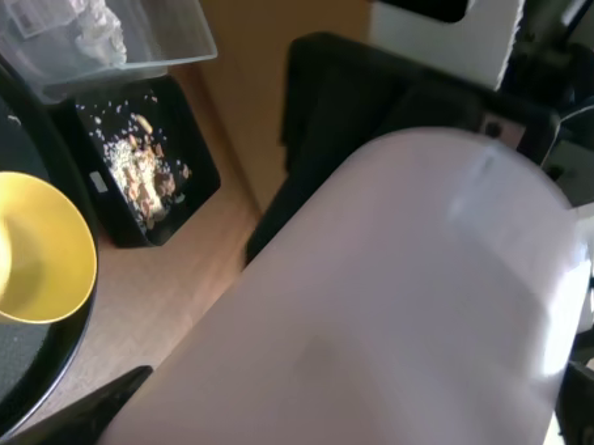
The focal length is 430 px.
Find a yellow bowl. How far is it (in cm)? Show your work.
Location: (17, 246)
Opposite edges: (18, 173), (18, 322)
Size in the image = 322 - 173 = 149 px
True size ~ 11.7 cm
Distance = focal length * true size / size in the image = 430 * 11.7 / 149 = 33.8 cm
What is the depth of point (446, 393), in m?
0.07
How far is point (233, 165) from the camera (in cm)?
88.1
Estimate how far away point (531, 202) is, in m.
0.10
